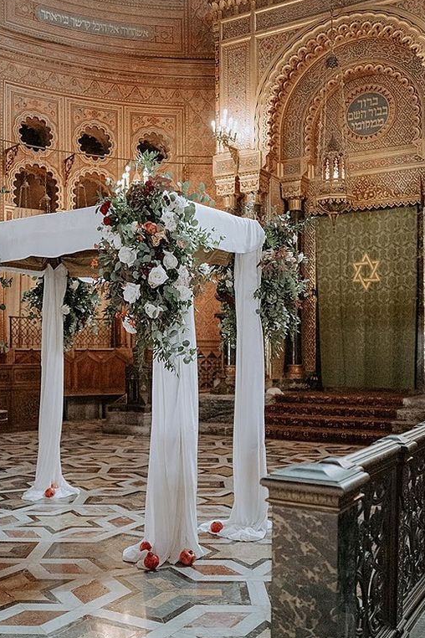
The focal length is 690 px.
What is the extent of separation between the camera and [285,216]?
577 cm

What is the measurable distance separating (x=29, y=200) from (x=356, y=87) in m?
6.50

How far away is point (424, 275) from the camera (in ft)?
38.1

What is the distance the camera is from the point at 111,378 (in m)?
13.2

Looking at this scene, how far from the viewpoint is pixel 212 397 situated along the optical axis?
11.7 meters

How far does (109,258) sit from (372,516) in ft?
7.83

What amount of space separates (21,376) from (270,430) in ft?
14.7

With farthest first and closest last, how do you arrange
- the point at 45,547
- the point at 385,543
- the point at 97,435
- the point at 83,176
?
the point at 83,176 > the point at 97,435 > the point at 45,547 > the point at 385,543

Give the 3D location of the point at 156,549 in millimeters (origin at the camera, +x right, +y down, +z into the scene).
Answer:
(-356, 1479, 4319)

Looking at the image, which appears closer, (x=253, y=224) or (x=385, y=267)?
(x=253, y=224)

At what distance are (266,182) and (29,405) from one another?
5.85 meters

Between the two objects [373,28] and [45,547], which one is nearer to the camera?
[45,547]

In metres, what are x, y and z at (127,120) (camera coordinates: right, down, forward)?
(-1.68, -3.91, 13.72)

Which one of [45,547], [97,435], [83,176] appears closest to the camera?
[45,547]

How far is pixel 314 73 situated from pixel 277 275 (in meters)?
8.38

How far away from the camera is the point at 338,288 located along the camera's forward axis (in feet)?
41.7

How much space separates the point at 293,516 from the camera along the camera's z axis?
2.17 meters

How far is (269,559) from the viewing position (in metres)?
4.57

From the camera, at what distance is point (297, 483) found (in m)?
2.16

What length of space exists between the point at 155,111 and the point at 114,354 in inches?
194

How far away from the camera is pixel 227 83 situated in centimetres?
1296

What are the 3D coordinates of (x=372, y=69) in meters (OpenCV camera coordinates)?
(2.74, -4.27, 12.24)

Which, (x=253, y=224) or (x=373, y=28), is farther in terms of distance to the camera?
(x=373, y=28)
